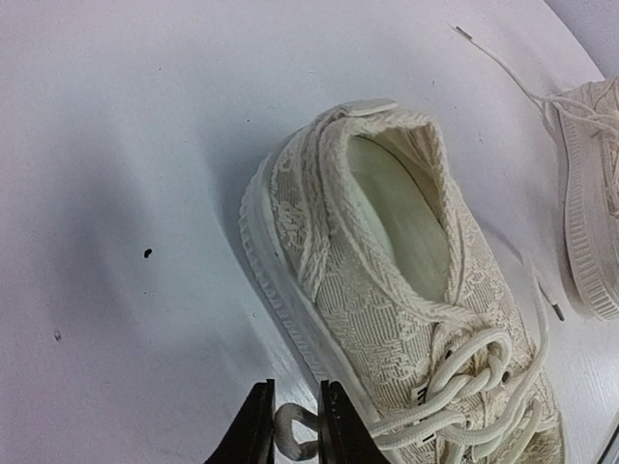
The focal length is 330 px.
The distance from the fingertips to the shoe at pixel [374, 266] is 4.6 cm.
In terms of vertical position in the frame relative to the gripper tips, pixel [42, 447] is further down.
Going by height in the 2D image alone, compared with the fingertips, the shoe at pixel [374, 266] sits higher.
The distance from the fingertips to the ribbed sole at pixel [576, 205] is 25.3 cm.
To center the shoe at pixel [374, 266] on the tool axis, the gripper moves 1.9 cm right and 4.0 cm up.
